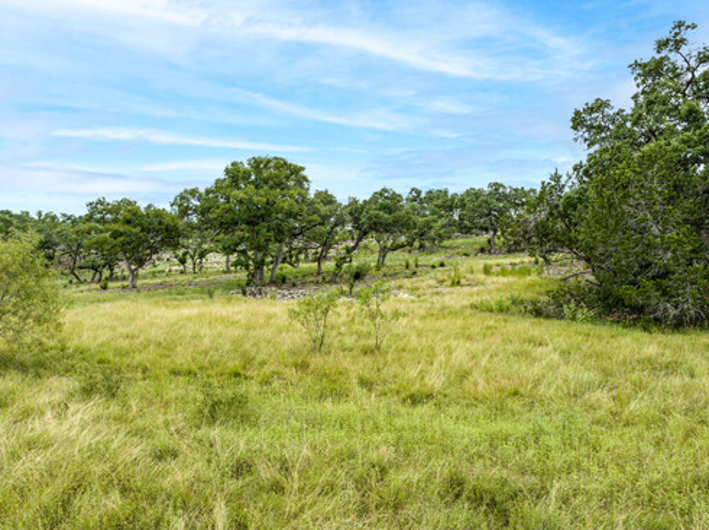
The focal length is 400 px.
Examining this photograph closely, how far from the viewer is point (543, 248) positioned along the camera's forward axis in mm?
14810

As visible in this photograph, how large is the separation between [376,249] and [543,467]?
43032mm

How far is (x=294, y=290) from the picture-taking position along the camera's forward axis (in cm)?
2776

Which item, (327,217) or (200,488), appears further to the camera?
(327,217)

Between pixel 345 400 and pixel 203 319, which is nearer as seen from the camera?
pixel 345 400

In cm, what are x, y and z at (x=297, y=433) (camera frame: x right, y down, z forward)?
(-66, 202, 499)

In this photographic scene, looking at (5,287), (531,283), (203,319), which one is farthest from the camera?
(531,283)

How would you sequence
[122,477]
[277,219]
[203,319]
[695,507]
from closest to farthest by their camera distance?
[695,507], [122,477], [203,319], [277,219]

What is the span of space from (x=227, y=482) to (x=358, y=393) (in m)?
2.79

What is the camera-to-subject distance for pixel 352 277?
27868 millimetres

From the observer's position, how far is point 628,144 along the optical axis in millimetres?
14100

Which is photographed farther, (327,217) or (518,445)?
(327,217)

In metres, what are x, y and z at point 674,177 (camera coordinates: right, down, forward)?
(10.16, -2.77, 11.44)

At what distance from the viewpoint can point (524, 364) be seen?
7.54 meters

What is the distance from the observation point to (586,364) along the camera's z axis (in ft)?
24.6

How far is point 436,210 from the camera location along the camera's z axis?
60.4m

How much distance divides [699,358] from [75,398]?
1114 centimetres

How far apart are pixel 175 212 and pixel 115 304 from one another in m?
22.4

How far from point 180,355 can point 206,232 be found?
31363mm

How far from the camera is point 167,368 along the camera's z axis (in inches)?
325

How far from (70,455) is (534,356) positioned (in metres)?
7.63

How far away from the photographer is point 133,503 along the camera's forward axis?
368cm

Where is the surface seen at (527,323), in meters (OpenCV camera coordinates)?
(5.30, 1.77, 11.70)
